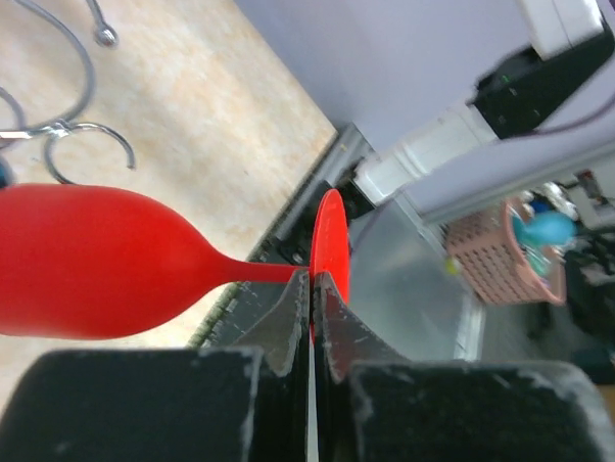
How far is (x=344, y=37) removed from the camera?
2.542 feet

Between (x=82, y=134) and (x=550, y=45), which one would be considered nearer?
(x=550, y=45)

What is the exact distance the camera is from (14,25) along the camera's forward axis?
1.527ft

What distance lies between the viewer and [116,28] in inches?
22.01

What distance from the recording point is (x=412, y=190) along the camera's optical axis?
0.947m

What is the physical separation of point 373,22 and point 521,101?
17.07 inches

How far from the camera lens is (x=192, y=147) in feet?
1.917

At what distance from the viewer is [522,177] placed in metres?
0.819

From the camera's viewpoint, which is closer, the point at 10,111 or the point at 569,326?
the point at 10,111

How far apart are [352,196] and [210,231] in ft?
0.693

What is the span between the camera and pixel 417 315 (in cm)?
83.4

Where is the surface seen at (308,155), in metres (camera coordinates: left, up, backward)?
(-0.001, 0.143, -0.762)

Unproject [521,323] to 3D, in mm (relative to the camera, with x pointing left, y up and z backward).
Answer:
(-1598, -690, -2943)

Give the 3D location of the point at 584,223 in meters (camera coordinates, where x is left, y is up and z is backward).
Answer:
(-0.636, 0.018, -0.898)

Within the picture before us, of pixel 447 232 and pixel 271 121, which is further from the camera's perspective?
pixel 447 232

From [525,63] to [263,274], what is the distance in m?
0.375

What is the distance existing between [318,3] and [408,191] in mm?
451

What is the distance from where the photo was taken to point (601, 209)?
2.878 feet

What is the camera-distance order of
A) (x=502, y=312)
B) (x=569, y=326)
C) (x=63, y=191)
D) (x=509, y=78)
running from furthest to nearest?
(x=569, y=326)
(x=502, y=312)
(x=509, y=78)
(x=63, y=191)

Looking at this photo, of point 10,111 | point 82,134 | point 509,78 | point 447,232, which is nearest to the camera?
point 509,78

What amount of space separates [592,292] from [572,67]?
3.227 m

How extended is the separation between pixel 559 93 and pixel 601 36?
0.056 metres

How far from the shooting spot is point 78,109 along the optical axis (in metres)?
0.481
